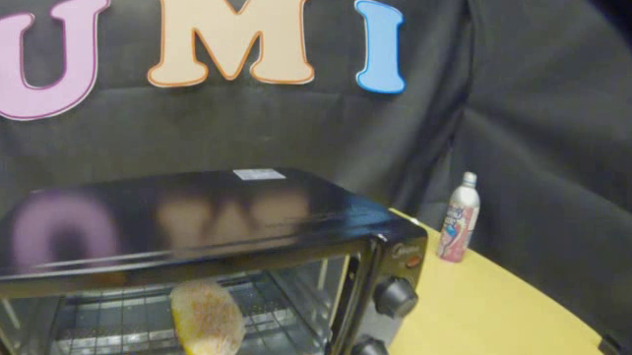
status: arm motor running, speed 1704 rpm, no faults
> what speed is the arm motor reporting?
the arm motor is reporting 1704 rpm.
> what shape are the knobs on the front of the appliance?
the knobs are round.
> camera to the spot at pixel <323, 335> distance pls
10 in
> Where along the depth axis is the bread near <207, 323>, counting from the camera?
7 in
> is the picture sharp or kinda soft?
a bit soft and blurry
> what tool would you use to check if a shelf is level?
a spirit level
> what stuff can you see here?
there's a black toaster oven with something bread-like in it, a bottle on a yellow surface, and some big colorful letters on a dark backdrop.
